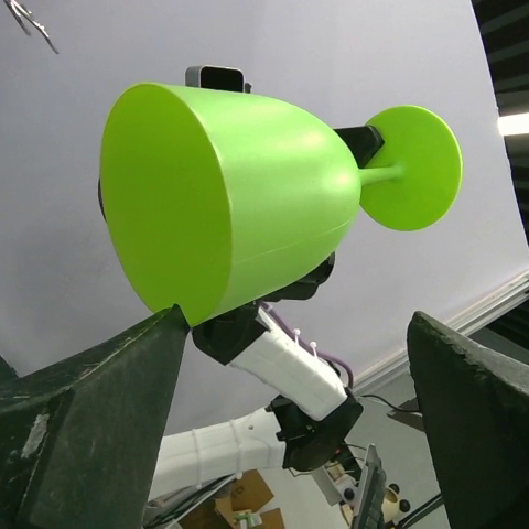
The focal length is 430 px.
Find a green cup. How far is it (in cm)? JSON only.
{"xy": [231, 190], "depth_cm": 14.5}
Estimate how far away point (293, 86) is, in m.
0.699
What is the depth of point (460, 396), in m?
0.101
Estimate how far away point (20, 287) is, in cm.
67.6
